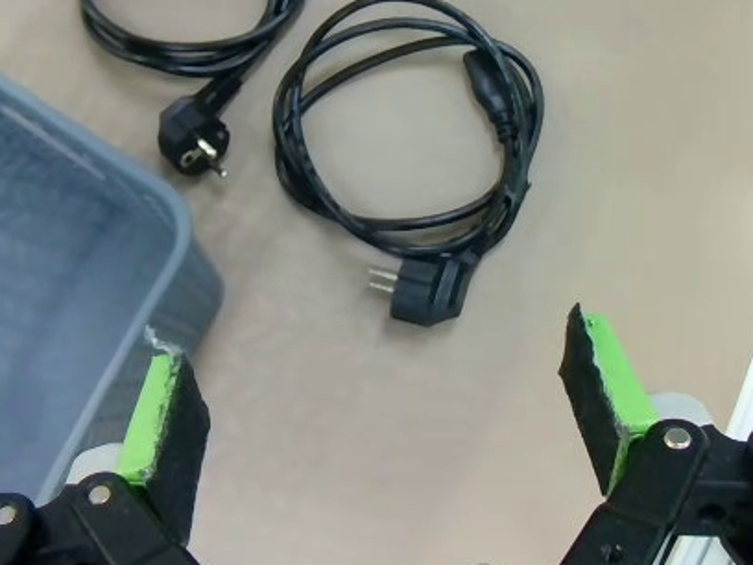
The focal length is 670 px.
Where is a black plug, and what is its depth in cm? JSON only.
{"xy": [427, 288], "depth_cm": 33.6}
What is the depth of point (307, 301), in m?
0.363
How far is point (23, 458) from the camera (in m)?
0.322
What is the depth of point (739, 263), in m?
0.381
